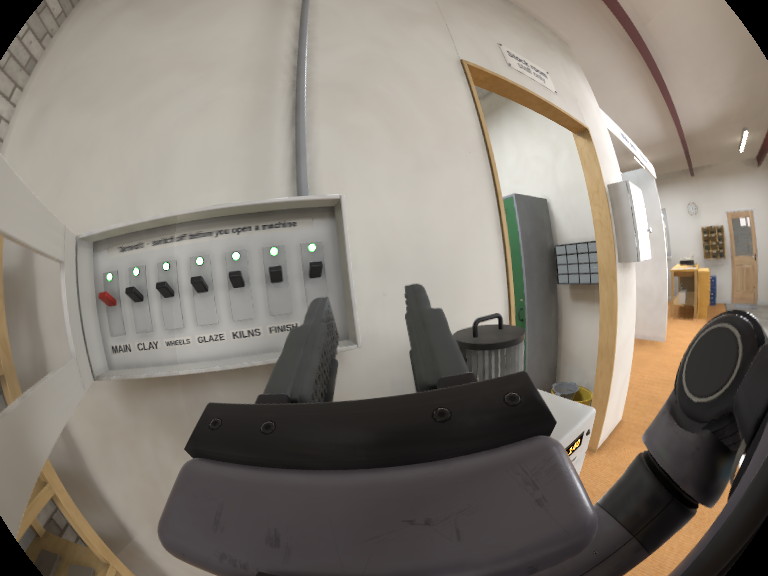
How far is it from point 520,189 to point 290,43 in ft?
7.34

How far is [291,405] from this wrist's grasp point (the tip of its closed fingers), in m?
0.09

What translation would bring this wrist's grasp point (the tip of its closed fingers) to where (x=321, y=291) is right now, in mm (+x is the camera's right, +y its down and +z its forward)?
(-103, -8, 315)

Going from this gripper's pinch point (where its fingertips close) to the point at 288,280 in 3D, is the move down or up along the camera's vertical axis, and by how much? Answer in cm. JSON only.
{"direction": "up", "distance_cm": 2.7}

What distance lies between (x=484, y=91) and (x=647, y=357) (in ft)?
11.83

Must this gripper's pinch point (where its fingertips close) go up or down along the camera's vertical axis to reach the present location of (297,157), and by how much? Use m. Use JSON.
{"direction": "up", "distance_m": 0.276}

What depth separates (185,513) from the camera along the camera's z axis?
32 mm

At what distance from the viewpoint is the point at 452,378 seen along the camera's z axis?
3.03 inches

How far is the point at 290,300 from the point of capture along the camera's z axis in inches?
17.59

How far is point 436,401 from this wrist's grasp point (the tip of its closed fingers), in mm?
96

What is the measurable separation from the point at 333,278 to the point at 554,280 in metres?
2.06

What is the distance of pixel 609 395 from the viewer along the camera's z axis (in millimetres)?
1137

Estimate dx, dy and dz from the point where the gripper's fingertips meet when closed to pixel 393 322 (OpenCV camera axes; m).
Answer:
(0.029, 0.064, 0.448)

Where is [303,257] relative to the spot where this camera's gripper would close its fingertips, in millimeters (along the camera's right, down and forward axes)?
(-133, -67, 302)

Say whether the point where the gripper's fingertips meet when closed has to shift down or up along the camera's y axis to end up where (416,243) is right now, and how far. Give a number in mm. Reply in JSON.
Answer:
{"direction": "up", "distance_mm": 118}

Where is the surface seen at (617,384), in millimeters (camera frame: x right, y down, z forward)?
(1529, 632, 1210)

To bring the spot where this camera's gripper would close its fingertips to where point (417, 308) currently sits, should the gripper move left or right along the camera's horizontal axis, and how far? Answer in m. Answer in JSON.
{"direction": "right", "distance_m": 0.023}

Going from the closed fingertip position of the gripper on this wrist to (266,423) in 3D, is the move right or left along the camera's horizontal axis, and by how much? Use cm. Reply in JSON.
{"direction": "left", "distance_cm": 2.2}

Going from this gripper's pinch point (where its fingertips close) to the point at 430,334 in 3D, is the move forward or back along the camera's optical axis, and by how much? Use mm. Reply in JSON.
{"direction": "back", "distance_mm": 52}

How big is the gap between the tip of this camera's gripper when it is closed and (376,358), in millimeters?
457
